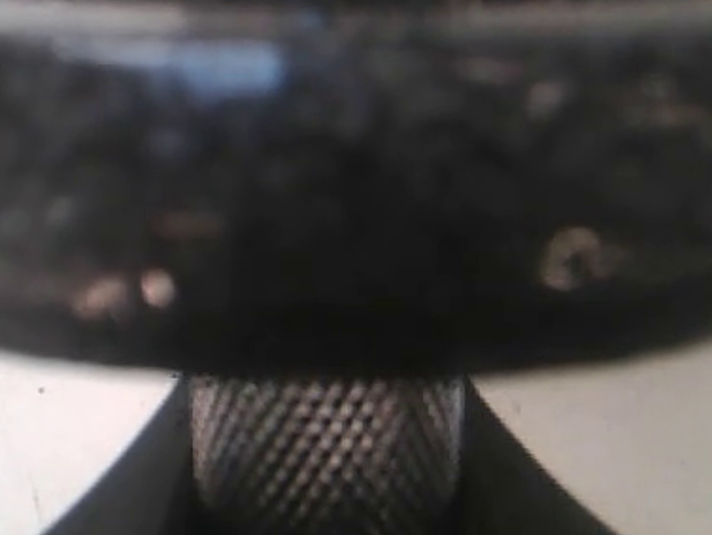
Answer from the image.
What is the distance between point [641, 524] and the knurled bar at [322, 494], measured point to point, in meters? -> I'd say 0.103 m.
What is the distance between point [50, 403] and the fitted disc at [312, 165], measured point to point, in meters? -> I'd say 0.116 m.
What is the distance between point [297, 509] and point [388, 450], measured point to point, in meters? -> I'd say 0.008 m.
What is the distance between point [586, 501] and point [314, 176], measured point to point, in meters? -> I'd say 0.117 m.
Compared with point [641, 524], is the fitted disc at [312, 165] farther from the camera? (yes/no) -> no
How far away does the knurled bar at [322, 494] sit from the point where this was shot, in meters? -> It's 0.075 m away.
